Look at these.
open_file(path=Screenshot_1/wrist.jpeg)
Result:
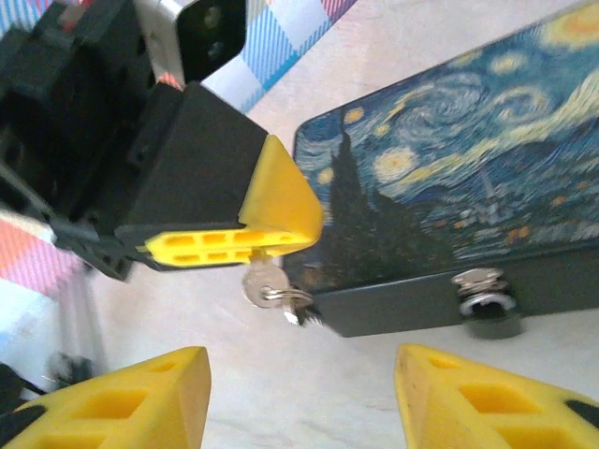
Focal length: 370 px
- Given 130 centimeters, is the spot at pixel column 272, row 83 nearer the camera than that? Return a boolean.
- true
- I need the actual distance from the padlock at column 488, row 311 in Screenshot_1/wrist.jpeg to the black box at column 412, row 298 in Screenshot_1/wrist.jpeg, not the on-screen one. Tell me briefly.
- 4.3 centimeters
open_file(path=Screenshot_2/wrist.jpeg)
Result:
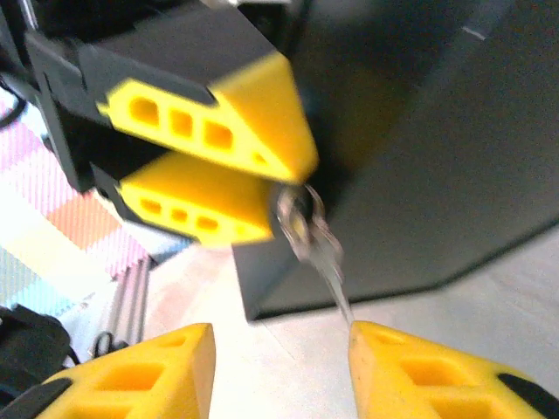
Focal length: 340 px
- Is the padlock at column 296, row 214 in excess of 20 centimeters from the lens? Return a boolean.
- false
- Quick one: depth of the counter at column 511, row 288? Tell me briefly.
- About 25.7 centimeters from the camera.
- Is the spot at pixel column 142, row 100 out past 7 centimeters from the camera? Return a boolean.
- true
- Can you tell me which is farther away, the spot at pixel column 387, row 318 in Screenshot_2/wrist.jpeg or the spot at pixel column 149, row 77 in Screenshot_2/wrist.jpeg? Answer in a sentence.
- The spot at pixel column 387, row 318 in Screenshot_2/wrist.jpeg is more distant.
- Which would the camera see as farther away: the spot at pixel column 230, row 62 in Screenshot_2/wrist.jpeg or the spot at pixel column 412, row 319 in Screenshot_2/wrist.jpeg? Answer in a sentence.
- It would be the spot at pixel column 412, row 319 in Screenshot_2/wrist.jpeg.
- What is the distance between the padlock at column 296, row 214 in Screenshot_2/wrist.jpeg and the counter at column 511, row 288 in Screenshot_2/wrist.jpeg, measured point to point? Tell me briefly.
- Estimated: 22.8 centimeters.
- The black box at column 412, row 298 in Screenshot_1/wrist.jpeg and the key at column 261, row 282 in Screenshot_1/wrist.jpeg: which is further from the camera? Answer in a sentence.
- The black box is farther.
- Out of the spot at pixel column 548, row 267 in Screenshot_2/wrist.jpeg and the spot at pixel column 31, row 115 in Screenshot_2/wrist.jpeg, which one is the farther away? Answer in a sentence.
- The spot at pixel column 31, row 115 in Screenshot_2/wrist.jpeg sits farther back.
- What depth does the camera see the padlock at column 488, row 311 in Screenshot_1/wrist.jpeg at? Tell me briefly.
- Around 21.4 centimeters.
